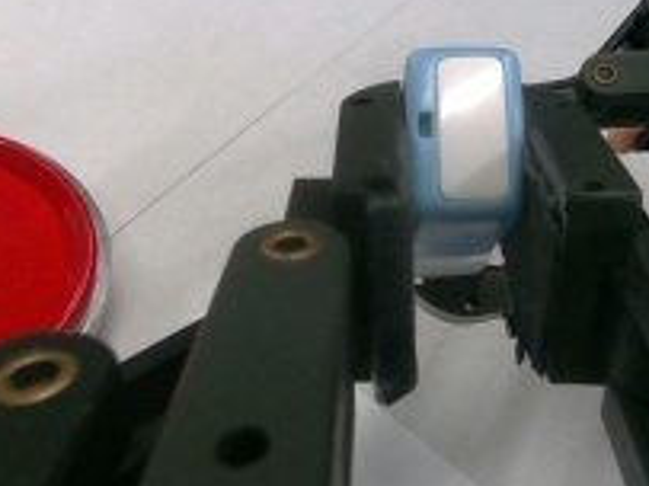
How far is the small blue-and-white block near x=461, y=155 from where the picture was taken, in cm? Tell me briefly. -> The small blue-and-white block near x=461, y=155 appears at a camera distance of 9.9 cm.
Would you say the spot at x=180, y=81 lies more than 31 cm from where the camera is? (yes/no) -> No
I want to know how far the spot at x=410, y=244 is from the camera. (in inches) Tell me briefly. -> The depth of the spot at x=410, y=244 is 3.4 in.
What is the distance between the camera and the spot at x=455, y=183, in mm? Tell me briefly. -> The spot at x=455, y=183 sits 99 mm from the camera.
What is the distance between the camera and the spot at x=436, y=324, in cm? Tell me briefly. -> The spot at x=436, y=324 has a depth from the camera of 21.1 cm.
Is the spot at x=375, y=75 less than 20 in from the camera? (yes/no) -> Yes
